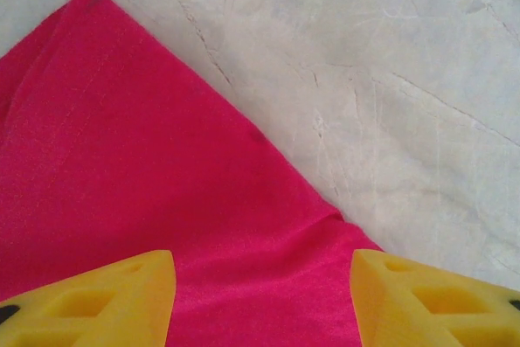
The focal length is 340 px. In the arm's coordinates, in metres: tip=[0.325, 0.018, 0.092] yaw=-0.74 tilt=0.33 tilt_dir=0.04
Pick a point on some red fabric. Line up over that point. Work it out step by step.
Red fabric: pixel (118, 158)
Going straight down, the gripper lands at: (226, 183)
Gap right in the image ≈ -0.045 m
Gap up in the image ≈ 0.016 m
Image right, in the arm's axes = (cos(yaw), sin(yaw)) = (cos(-0.74), sin(-0.74)) = (0.738, -0.674)
Image up, in the arm's axes = (-sin(yaw), cos(yaw)) = (0.674, 0.738)
Move = gap right * image right + gap up * image up = -0.045 * (0.738, -0.674) + 0.016 * (0.674, 0.738) = (-0.022, 0.042) m
Target = tip + move = (0.325, 0.018) + (-0.022, 0.042) = (0.303, 0.060) m
Length of the move = sqrt((-0.022)^2 + 0.042^2) = 0.047 m
Lined up to begin with (within 0.02 m)? 0.047 >= 0.02, so no
